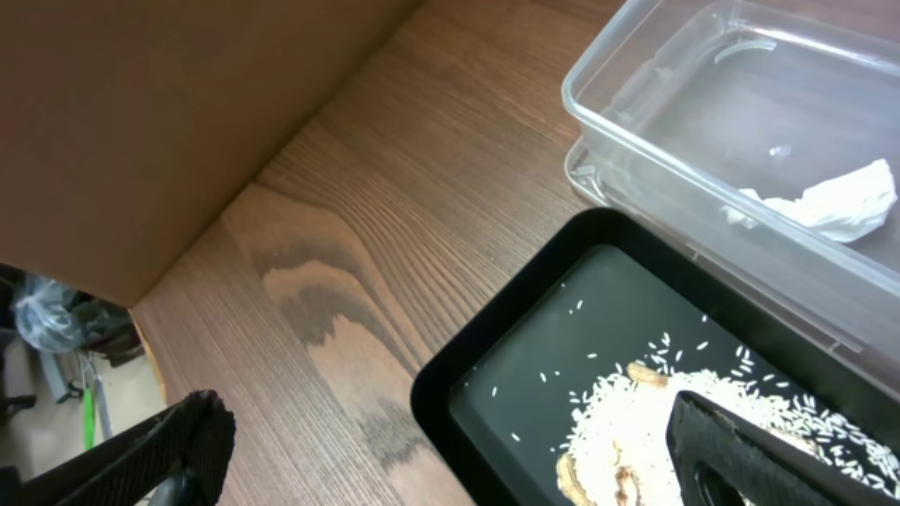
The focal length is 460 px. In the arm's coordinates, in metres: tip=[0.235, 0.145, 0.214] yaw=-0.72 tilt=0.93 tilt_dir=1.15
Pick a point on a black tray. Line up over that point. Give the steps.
Black tray: at (605, 266)
Spot straight below the gripper: (579, 443)
Gap right in the image ≈ 0.029 m
Gap up in the image ≈ 0.115 m
Image right, in the arm's axes = (cos(yaw), sin(yaw)) = (cos(-0.72), sin(-0.72)) = (0.752, -0.659)
Image up, in the arm's axes = (-sin(yaw), cos(yaw)) = (0.659, 0.752)
Move = gap right * image right + gap up * image up = 0.029 * (0.752, -0.659) + 0.115 * (0.659, 0.752) = (0.098, 0.067) m
Target = tip + move = (0.235, 0.145) + (0.098, 0.067) = (0.333, 0.212) m
Length of the move = sqrt(0.098^2 + 0.067^2) = 0.119 m
Lined up to begin with (within 0.02 m)? 0.119 >= 0.02, so no
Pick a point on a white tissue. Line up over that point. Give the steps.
White tissue: at (841, 208)
Spot straight below the gripper: (579, 443)
Gap right in the image ≈ 0.158 m
Gap up in the image ≈ 0.117 m
Image right, in the arm's axes = (cos(yaw), sin(yaw)) = (cos(-0.72), sin(-0.72)) = (0.752, -0.659)
Image up, in the arm's axes = (-sin(yaw), cos(yaw)) = (0.659, 0.752)
Move = gap right * image right + gap up * image up = 0.158 * (0.752, -0.659) + 0.117 * (0.659, 0.752) = (0.196, -0.016) m
Target = tip + move = (0.235, 0.145) + (0.196, -0.016) = (0.431, 0.129) m
Length of the move = sqrt(0.196^2 + (-0.016)^2) = 0.197 m
Lined up to begin with (within 0.02 m)? 0.197 >= 0.02, so no
